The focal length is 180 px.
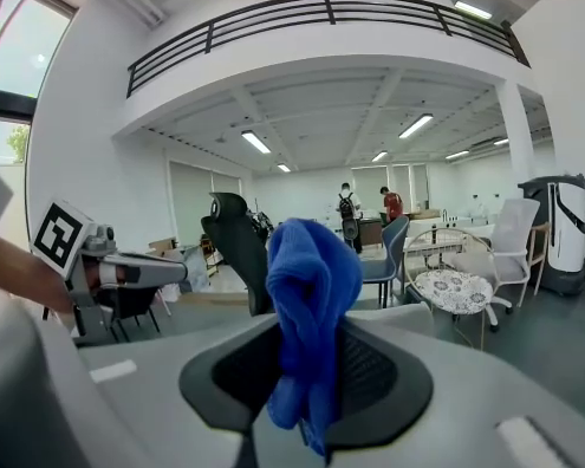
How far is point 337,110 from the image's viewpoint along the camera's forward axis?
2576 mm

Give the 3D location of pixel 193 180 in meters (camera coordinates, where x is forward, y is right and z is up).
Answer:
(3.885, -2.374, 1.258)

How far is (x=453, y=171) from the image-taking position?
4155 mm

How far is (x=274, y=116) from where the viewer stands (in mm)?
2758

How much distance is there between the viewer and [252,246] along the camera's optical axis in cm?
110.3

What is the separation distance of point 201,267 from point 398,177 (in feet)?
18.677

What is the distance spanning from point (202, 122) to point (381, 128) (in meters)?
3.662

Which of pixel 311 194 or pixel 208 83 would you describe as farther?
pixel 311 194

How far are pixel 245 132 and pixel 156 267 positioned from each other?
3046 millimetres

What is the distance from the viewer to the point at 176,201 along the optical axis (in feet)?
11.001

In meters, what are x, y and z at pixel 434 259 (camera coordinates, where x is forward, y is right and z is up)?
(1.653, 1.595, -0.301)

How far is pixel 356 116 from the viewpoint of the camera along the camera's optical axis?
2893 mm

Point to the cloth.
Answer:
[310,285]

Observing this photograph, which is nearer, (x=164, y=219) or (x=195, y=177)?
(x=164, y=219)

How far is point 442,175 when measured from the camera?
427.7 cm

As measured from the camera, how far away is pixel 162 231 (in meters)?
2.883

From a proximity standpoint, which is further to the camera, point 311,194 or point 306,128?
point 311,194

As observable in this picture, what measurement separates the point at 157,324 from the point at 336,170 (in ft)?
16.904
